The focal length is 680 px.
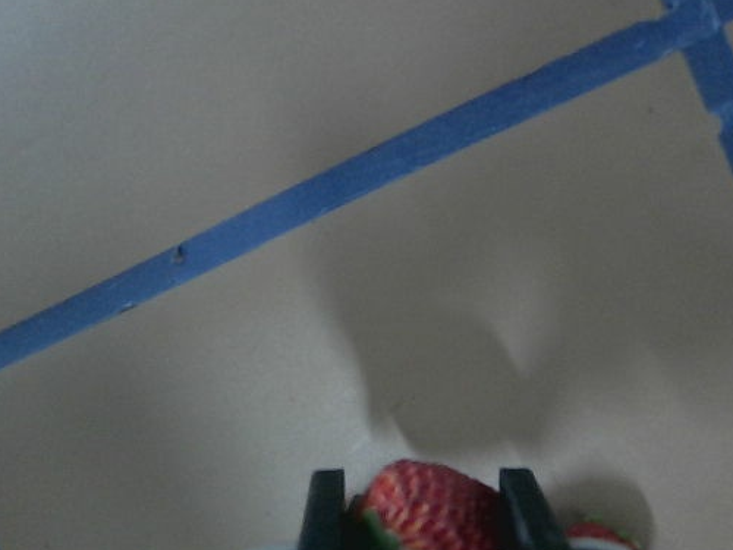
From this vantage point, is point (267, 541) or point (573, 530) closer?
point (573, 530)

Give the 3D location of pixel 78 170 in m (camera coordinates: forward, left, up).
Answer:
(0.185, 0.078, 0.028)

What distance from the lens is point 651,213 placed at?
0.519ft

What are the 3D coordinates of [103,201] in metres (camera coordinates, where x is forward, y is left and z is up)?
(0.185, 0.071, 0.020)

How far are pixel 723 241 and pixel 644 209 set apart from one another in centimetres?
1.9

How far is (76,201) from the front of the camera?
0.611 feet

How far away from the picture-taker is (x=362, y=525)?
0.145 m

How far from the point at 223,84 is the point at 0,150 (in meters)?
0.068

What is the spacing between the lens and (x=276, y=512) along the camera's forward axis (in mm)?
187

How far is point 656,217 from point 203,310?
0.116 m

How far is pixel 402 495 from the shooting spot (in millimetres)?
144

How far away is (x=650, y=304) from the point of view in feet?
0.528

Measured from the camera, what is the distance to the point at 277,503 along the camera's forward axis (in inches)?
7.35

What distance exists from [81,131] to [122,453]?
0.090m

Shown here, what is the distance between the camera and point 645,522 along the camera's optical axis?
0.552ft

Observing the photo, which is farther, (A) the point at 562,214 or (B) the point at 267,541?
(B) the point at 267,541

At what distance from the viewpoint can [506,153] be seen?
0.533 feet

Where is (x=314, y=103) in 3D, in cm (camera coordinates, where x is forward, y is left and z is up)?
(17.0, 1.3, 4.3)

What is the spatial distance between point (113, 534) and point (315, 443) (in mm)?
69

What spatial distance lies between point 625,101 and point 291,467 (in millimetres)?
125
